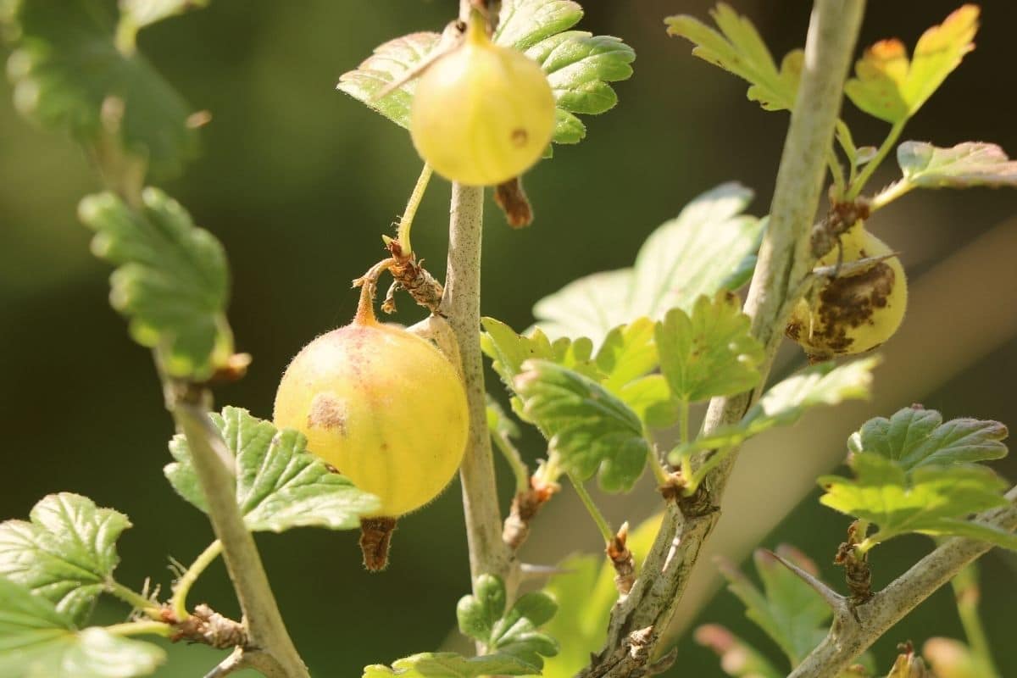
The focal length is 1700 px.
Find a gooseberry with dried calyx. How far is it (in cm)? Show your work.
Position in the image: (378, 416)
Opposite edges: (363, 279), (415, 508)
Size in the image = √((415 - 363)² + (508 - 279)²) = 235 px
Physical size ≈ 2.0 cm
Depth = focal length · physical size / size in the image = 1700 · 2.0 / 235 = 14.5 cm
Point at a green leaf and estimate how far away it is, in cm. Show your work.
Position in the image: (661, 270)
Opposite edges: (547, 334), (754, 218)
Size in the image = √((754 - 547)² + (334 - 218)²) = 237 px
Physical size ≈ 2.2 cm
Depth = focal length · physical size / size in the image = 1700 · 2.2 / 237 = 15.8 cm
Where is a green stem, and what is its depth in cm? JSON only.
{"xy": [413, 209], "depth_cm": 15.2}
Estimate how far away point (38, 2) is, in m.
0.113
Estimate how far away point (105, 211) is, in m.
0.112
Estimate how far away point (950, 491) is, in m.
0.130
